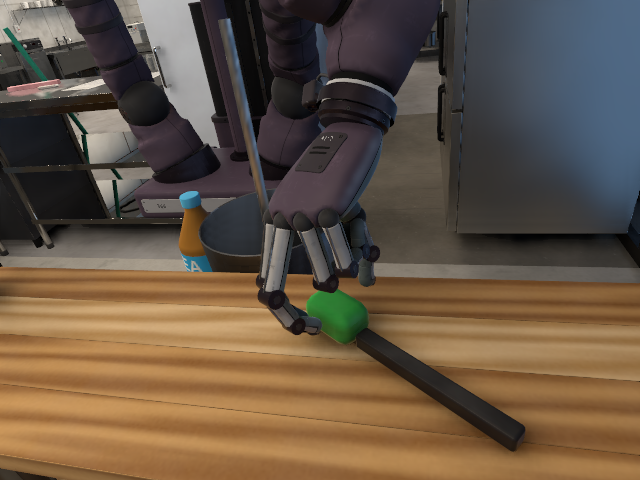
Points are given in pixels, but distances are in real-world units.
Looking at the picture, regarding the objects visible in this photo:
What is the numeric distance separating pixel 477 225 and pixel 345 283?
1.795m

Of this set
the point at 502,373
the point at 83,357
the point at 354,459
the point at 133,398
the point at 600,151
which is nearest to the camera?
the point at 354,459

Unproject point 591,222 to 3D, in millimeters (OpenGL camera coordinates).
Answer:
(1275, 82, -1964)

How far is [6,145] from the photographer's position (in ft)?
8.434

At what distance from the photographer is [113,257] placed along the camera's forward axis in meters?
2.596

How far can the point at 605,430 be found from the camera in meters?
0.292

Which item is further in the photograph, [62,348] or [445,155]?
[445,155]

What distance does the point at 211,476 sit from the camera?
299mm

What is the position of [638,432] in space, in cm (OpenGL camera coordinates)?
(21.9, -13.2, -28.8)

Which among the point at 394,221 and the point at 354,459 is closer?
the point at 354,459

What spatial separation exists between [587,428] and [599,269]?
6.482 feet

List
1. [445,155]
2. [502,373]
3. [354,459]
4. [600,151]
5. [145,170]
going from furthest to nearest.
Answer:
[145,170]
[445,155]
[600,151]
[502,373]
[354,459]

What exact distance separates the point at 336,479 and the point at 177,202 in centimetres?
83.2

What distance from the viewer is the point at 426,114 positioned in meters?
4.344

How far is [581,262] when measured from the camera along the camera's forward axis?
1.992 metres

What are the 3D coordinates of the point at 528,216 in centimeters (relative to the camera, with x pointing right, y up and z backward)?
(100.3, 11.3, -201.3)

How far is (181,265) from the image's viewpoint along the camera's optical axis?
241.6cm

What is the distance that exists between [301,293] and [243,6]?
84.9cm

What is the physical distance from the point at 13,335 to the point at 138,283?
0.138 m

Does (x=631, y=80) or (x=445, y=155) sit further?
(x=445, y=155)

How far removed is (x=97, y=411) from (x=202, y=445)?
11.0 centimetres

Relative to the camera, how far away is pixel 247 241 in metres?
0.705

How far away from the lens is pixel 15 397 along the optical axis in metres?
0.386
